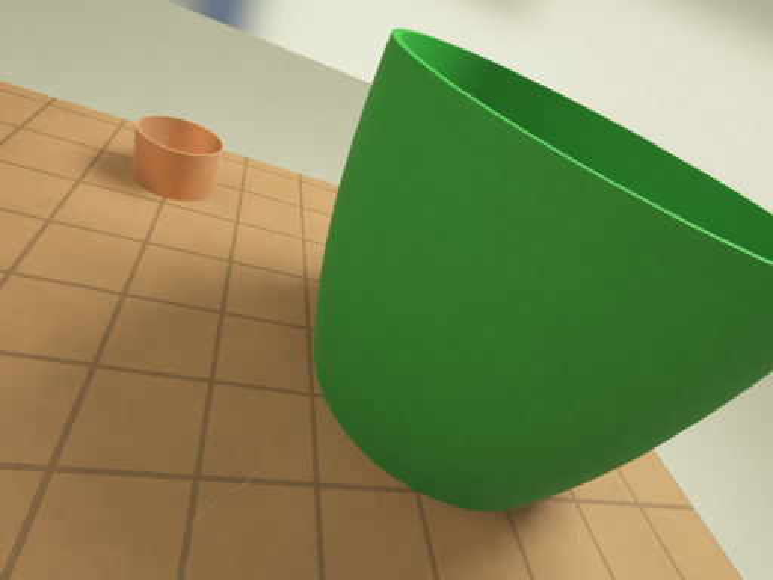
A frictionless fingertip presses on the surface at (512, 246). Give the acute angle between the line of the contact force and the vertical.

approx. 88 degrees

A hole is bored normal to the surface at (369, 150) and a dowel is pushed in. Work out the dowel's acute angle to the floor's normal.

approx. 88 degrees

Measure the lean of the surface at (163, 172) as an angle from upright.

approx. 1 degree

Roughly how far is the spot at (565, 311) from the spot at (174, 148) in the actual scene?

approx. 34.3 cm

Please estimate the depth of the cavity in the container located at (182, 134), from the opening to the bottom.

approx. 3.4 cm

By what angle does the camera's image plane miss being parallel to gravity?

approx. 32 degrees

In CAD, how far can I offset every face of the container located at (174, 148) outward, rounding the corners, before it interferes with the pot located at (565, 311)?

approx. 12.4 cm

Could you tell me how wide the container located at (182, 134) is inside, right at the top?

approx. 5.7 cm

